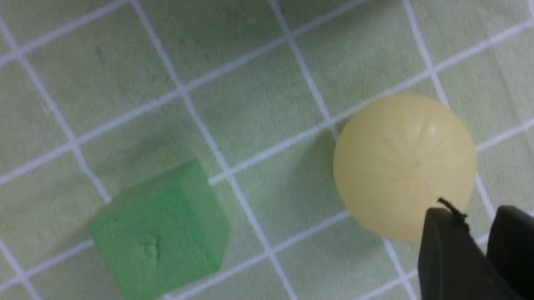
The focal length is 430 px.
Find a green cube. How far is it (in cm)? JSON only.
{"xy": [156, 238], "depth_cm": 15.1}
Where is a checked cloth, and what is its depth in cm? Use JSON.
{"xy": [210, 15], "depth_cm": 17.3}
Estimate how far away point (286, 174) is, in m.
0.186
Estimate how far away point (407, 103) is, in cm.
16.2
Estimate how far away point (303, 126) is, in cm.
18.3
